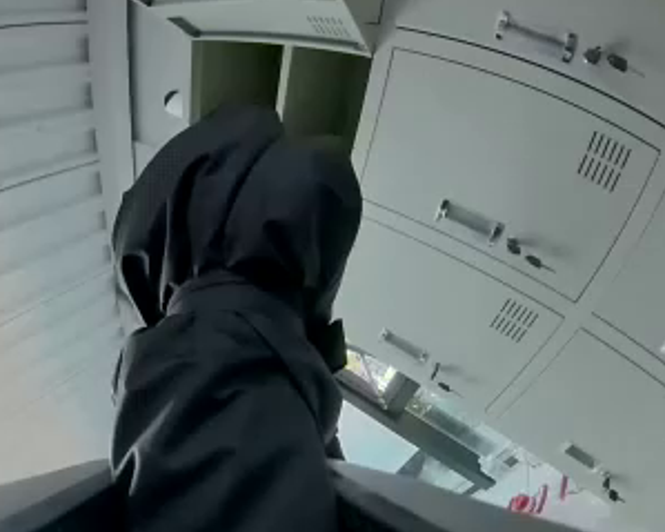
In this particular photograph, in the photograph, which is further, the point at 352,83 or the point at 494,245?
the point at 352,83

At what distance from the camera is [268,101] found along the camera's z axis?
971mm

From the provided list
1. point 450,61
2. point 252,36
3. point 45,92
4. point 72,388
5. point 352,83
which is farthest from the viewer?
point 72,388

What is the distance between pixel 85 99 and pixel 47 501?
6.399 ft

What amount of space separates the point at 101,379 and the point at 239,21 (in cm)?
265.9

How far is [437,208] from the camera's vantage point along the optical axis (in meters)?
0.589

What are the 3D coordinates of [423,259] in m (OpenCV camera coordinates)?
(0.165, -0.013, 0.634)

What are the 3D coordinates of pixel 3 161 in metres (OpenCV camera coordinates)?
(-1.449, -0.532, 1.023)

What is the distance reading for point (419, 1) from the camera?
1.506 ft

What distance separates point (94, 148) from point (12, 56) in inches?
25.57

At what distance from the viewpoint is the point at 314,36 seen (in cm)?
55.4

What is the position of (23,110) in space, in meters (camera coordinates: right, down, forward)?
(-1.337, -0.771, 1.035)

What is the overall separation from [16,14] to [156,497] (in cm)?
185.1

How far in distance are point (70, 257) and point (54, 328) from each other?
19.90 inches

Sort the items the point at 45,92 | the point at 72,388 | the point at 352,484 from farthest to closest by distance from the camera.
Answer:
1. the point at 72,388
2. the point at 45,92
3. the point at 352,484

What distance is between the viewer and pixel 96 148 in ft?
4.862

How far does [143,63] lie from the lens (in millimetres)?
1309

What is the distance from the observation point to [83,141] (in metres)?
1.395

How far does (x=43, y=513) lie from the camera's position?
43 mm

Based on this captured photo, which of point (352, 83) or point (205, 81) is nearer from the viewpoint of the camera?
point (205, 81)

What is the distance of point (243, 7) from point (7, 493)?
657 millimetres

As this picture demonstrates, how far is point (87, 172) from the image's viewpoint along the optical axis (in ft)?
4.859

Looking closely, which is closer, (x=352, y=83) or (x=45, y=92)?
(x=352, y=83)
